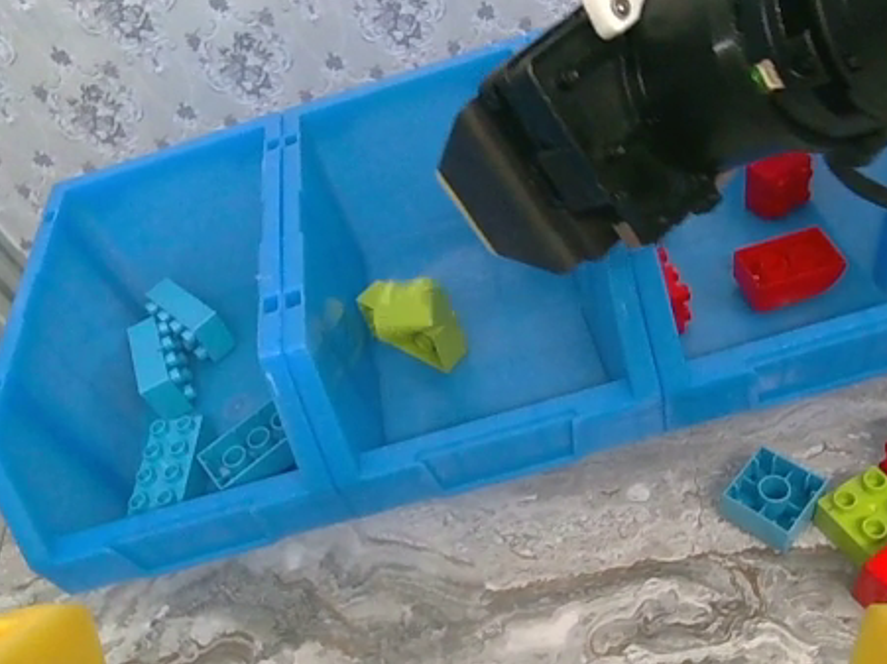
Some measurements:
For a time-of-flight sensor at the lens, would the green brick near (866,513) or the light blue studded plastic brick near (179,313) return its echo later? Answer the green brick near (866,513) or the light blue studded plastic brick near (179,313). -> the light blue studded plastic brick
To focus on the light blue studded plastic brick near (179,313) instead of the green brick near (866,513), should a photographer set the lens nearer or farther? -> farther
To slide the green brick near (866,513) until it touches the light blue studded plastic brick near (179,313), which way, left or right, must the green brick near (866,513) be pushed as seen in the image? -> left
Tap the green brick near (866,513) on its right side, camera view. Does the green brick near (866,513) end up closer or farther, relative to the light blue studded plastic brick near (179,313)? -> closer
